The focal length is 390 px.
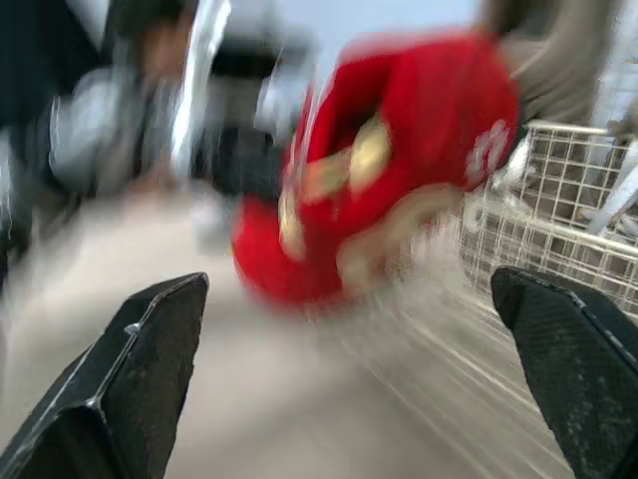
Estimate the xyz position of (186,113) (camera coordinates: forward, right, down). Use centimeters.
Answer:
(22.2, -7.6, -7.4)

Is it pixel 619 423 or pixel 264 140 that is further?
pixel 264 140

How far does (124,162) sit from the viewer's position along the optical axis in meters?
0.273

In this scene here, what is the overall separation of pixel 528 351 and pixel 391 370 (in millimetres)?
247

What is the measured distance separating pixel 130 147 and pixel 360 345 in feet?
0.804

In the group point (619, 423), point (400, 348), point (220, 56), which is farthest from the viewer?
point (400, 348)

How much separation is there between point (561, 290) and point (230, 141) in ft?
0.610

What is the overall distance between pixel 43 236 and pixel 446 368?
32.6 cm

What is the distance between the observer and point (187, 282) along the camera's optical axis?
9.2cm

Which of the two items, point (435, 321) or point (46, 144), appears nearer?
point (46, 144)

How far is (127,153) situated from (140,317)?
9.35 inches

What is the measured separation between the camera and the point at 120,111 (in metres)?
0.262

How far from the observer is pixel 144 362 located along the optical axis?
6.7 centimetres

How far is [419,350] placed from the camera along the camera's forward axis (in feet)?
1.099

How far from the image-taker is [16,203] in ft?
0.868

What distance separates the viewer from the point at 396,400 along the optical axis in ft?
0.953

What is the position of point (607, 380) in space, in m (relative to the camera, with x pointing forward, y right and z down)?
(0.063, 0.047, 0.023)

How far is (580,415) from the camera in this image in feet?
0.225

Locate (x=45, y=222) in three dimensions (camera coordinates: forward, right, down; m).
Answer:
(0.279, -0.199, -0.015)

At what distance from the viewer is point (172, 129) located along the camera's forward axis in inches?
9.06

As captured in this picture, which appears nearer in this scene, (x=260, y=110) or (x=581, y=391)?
(x=581, y=391)

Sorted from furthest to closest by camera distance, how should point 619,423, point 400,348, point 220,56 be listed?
point 400,348, point 220,56, point 619,423

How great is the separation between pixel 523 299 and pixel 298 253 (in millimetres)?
91
